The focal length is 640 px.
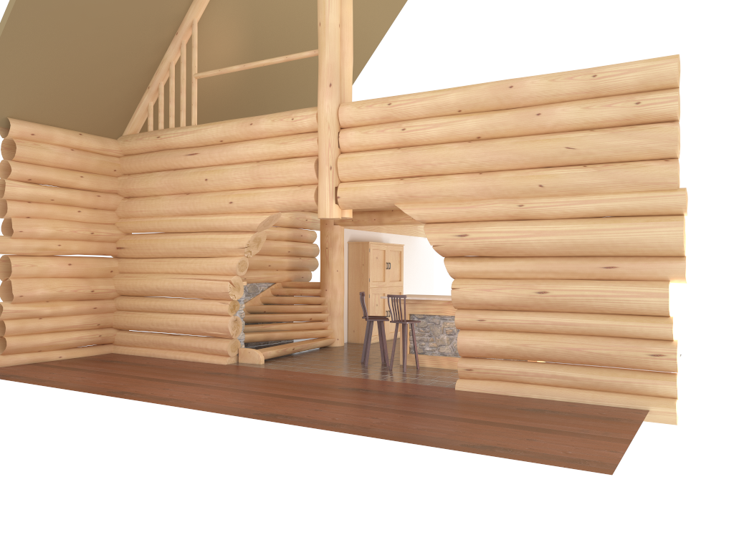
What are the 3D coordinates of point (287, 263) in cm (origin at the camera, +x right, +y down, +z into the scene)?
(-189, -26, 1505)

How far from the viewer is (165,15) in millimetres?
11944

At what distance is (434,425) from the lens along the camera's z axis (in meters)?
7.18

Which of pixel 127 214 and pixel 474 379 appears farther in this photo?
pixel 127 214

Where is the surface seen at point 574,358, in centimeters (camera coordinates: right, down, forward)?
(279, 112, 853)

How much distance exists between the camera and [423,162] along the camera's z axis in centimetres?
965

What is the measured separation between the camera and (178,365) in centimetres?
1144

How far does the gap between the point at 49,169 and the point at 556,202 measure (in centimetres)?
906

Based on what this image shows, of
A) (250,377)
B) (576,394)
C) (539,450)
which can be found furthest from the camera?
(250,377)

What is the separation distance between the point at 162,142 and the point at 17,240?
318cm

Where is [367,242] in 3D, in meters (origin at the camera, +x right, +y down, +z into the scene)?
(0.01, -0.76, 14.90)

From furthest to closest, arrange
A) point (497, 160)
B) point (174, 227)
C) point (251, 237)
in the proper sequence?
point (174, 227)
point (251, 237)
point (497, 160)

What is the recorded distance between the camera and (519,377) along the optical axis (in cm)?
892

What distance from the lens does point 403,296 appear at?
1084cm

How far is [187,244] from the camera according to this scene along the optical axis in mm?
12137

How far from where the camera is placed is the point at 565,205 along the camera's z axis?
8617 millimetres

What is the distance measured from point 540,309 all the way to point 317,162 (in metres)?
4.42

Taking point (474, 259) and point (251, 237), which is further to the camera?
point (251, 237)

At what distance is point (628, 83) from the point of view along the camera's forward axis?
8.26 metres

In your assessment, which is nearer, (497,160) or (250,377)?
(497,160)

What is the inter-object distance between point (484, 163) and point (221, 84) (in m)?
7.39

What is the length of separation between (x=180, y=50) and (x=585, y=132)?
8.10 metres

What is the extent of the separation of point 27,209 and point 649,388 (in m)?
10.6
